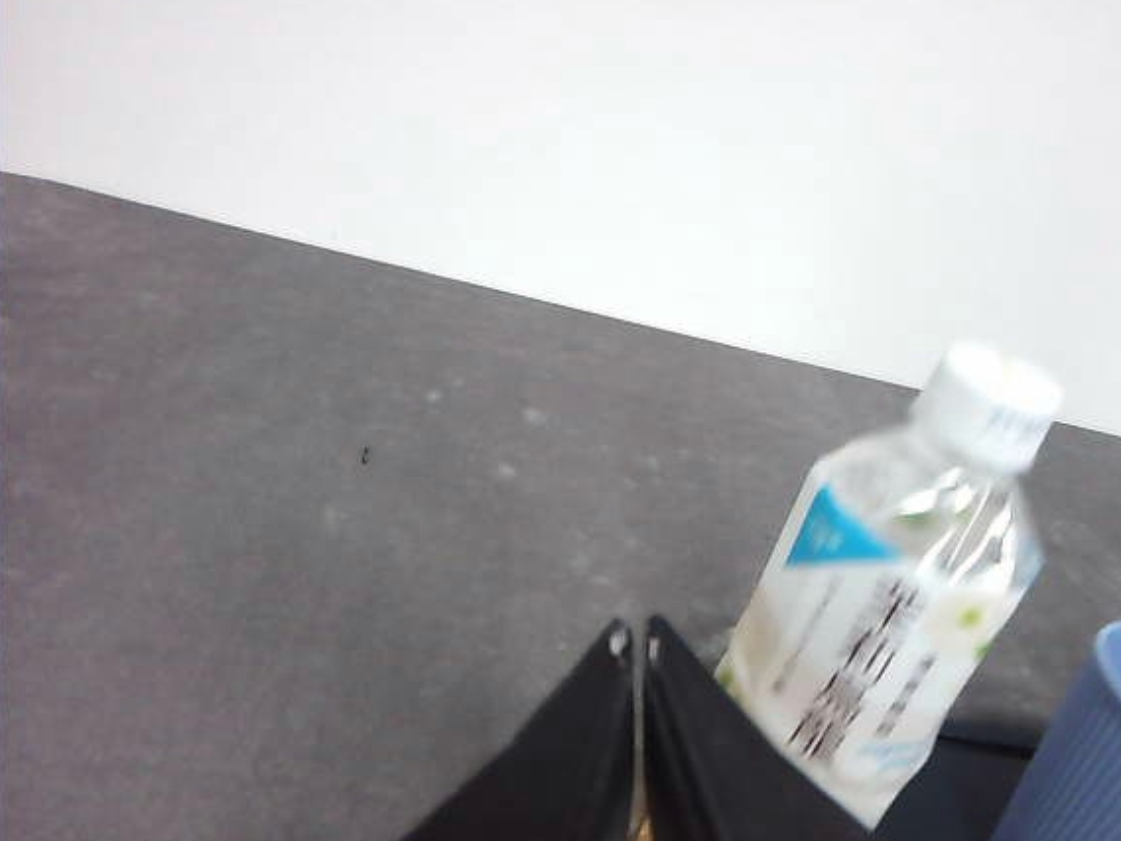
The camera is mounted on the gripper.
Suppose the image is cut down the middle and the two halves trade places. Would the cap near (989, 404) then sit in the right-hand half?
no

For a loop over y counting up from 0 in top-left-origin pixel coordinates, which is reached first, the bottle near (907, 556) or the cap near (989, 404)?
the cap

